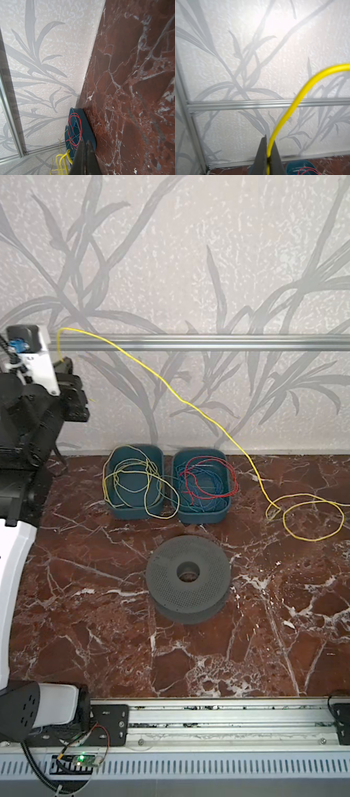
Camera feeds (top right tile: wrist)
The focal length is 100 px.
- camera-to-pixel (203, 15) distance (inches): 15
- distance pixel (209, 131) to pixel (203, 15) (inches): 20
- pixel (178, 61) camera depth (inches): 16
- pixel (178, 55) depth (inches): 16
- farther from lens, pixel (231, 69) or pixel (209, 131): pixel (209, 131)
- closest to lens, pixel (249, 9) or pixel (186, 141): pixel (249, 9)
- pixel (249, 9) / pixel (178, 55) distance (inches): 13
